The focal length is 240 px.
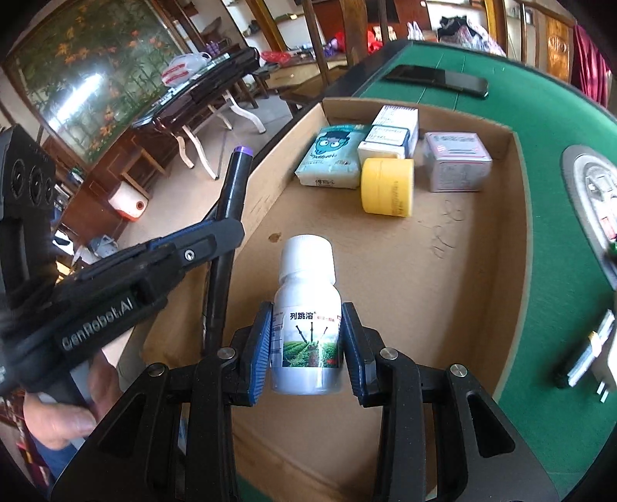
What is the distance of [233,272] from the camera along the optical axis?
0.182 meters

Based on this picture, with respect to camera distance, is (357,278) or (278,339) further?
(357,278)

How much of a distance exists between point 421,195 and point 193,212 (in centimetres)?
168.9

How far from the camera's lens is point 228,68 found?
43.04 inches

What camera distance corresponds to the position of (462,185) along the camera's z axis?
0.451 feet

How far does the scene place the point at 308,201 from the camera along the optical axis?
18.9 centimetres

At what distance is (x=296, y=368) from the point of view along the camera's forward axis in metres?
0.085

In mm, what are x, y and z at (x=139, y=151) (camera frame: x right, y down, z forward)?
(-1672, -1018, 1813)

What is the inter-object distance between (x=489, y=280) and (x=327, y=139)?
16.3 cm

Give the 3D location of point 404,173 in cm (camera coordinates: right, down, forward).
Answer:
(5.6, -4.5, 12.1)

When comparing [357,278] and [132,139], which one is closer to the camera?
[357,278]

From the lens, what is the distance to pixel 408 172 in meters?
0.120

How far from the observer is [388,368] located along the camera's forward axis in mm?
68

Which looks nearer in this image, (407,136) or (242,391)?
(242,391)

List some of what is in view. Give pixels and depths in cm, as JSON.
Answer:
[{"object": "yellow jar", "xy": [387, 187], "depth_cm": 12.7}, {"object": "green label", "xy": [305, 312], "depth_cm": 9.5}, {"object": "tissue pack", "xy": [333, 156], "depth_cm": 17.3}, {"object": "phone", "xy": [435, 79], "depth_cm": 22.7}, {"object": "grey box", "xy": [456, 160], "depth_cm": 12.2}]

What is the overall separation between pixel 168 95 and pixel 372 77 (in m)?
1.485

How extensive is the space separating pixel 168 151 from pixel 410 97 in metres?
2.645

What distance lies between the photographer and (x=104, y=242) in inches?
65.51
